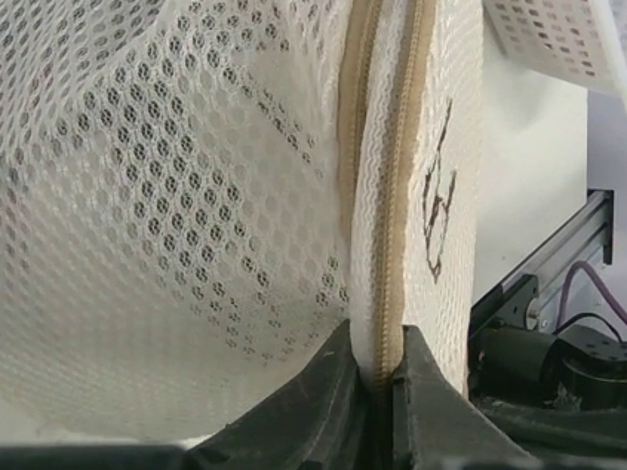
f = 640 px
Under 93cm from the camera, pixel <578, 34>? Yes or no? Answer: yes
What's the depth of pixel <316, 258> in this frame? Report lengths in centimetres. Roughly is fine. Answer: 14cm
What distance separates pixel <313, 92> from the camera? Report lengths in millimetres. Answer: 128mm
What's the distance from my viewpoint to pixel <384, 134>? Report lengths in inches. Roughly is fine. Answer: 4in
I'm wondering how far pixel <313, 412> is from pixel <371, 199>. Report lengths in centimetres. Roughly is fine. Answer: 4cm
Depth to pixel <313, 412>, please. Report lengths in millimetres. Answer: 90mm
